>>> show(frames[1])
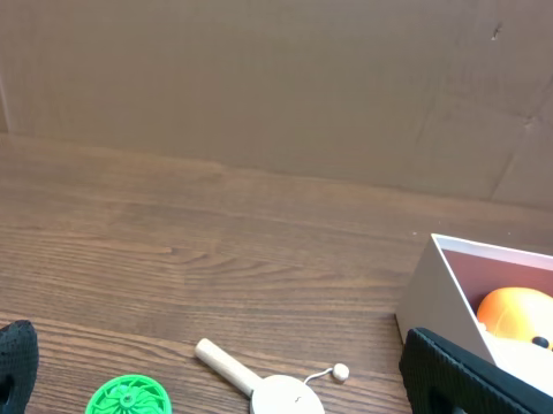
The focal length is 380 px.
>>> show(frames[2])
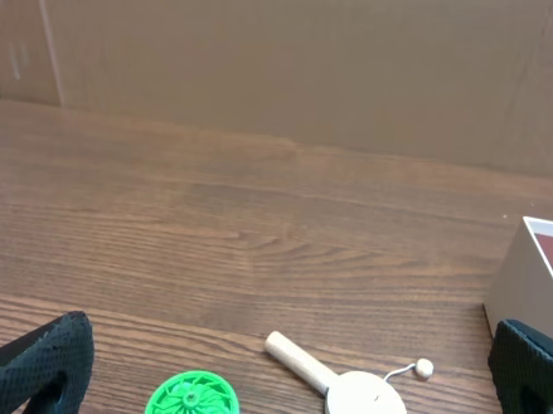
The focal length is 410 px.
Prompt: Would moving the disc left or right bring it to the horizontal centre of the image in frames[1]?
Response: Right.

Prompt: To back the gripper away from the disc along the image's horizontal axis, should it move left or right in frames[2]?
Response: Left.

